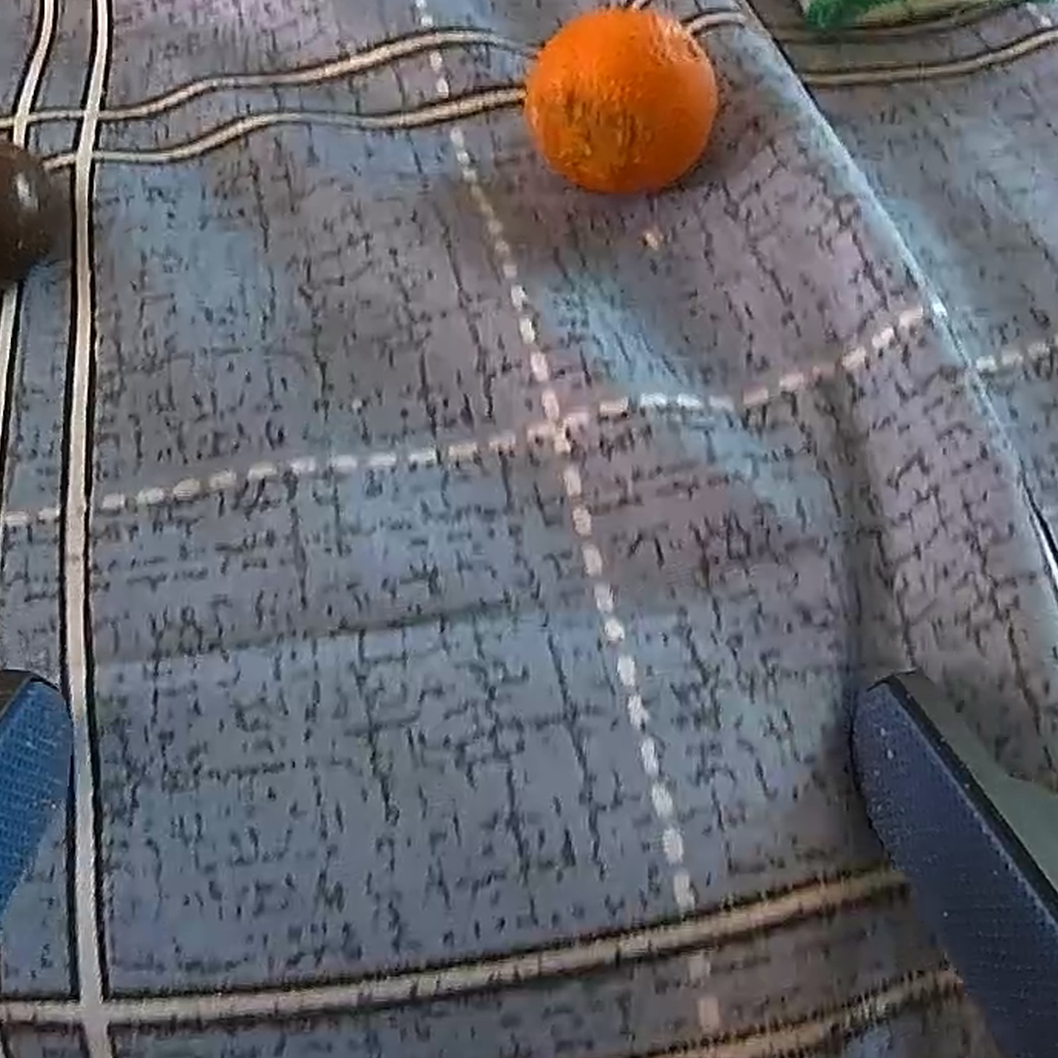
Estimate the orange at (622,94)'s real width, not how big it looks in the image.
Looks like 3.0 cm.
